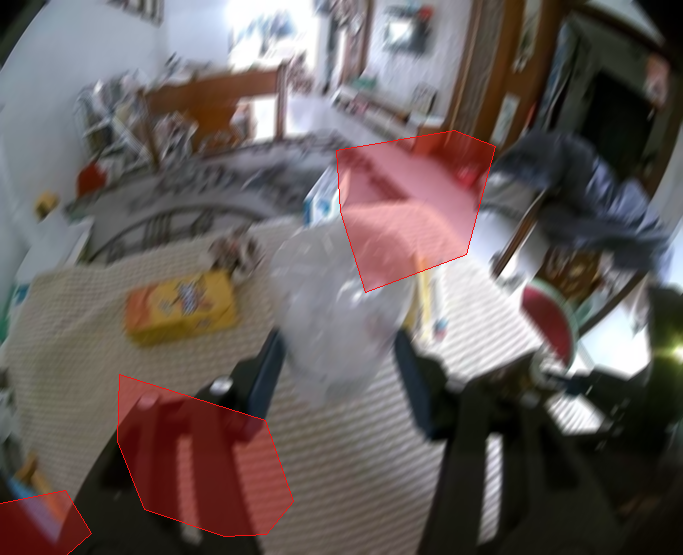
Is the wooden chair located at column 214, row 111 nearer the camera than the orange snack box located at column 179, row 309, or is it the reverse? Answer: orange snack box
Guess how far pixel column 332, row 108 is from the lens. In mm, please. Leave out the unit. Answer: 3371
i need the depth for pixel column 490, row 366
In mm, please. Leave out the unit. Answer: 257
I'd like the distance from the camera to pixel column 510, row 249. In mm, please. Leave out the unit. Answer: 644
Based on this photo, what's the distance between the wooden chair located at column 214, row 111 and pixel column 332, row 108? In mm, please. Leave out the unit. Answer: 3442
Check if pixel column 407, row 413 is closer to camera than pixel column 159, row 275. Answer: Yes
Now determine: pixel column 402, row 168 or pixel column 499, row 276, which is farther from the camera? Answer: pixel column 402, row 168
